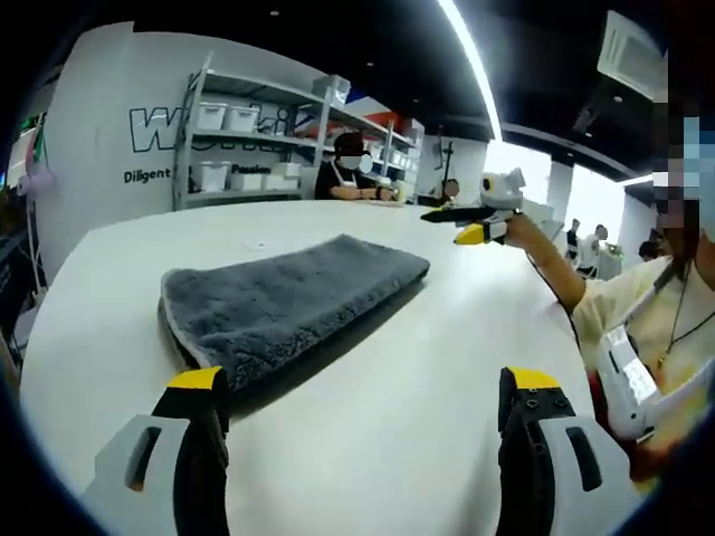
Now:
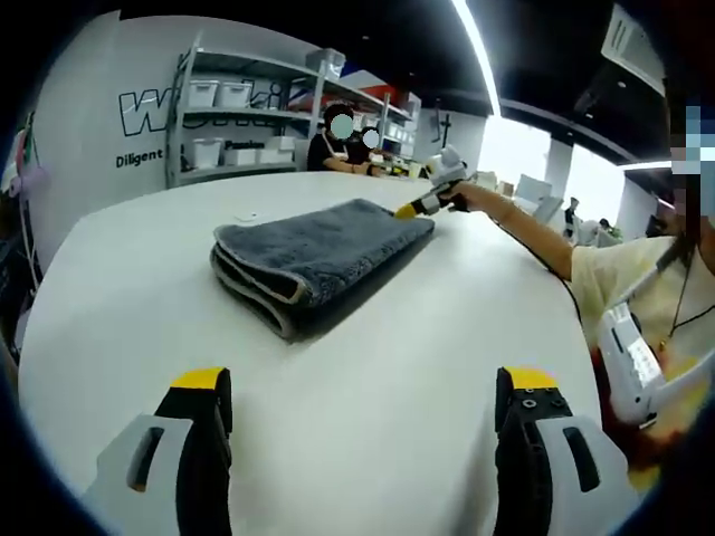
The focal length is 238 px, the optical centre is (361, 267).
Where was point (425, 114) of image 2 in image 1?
[428, 141]
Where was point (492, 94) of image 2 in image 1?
[493, 118]
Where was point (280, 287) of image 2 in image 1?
moved
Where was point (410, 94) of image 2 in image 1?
[413, 120]
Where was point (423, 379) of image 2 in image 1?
[426, 405]
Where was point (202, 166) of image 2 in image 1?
[209, 189]
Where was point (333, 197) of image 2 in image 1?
[339, 227]
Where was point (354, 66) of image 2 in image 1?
[359, 93]
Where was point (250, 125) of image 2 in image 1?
[257, 150]
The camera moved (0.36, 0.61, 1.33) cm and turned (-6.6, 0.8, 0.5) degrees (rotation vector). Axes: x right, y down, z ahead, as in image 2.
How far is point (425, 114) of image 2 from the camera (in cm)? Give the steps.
Same point in image 1: (428, 141)
Lens distortion: too large to triangulate
Estimated depth ≈ 487.0 cm
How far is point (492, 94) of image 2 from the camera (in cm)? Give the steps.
Same point in image 1: (493, 118)
Lens distortion: too large to triangulate
Estimated depth ≈ 293.2 cm
